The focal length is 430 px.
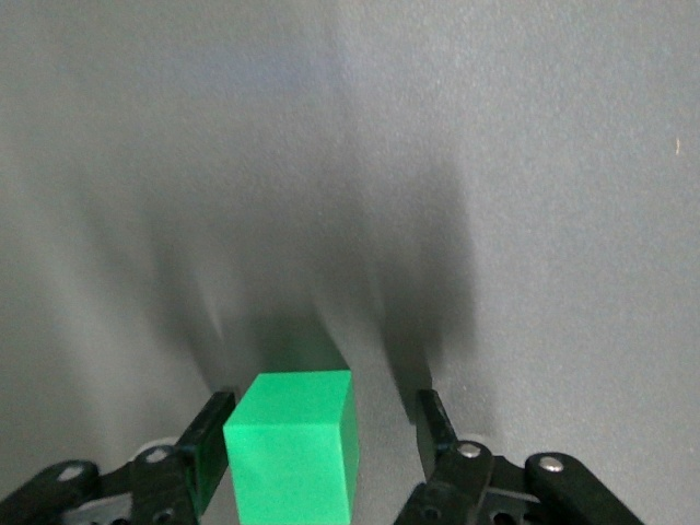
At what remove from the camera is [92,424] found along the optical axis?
162 mm

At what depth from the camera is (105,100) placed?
0.138 metres

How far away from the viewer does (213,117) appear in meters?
0.137

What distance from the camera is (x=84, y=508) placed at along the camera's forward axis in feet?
0.327

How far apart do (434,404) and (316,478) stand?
0.150 feet

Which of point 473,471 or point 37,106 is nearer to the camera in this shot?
point 473,471

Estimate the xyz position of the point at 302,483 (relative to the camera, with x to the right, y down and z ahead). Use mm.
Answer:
(-14, 61, 119)

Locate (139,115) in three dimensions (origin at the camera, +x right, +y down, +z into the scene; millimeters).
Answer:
(-70, -50, 139)

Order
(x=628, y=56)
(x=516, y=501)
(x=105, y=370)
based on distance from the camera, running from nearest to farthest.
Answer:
(x=516, y=501) → (x=628, y=56) → (x=105, y=370)

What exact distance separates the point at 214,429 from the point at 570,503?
10.0 cm

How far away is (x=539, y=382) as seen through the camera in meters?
0.147

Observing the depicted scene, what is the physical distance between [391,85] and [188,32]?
66mm

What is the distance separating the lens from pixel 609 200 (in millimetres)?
133

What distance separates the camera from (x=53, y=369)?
0.519 feet

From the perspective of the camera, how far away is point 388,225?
140mm

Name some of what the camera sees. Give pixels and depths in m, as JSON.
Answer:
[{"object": "green cube", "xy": [293, 443], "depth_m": 0.119}]

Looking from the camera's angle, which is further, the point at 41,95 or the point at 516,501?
the point at 41,95

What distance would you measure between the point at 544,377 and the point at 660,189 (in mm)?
71
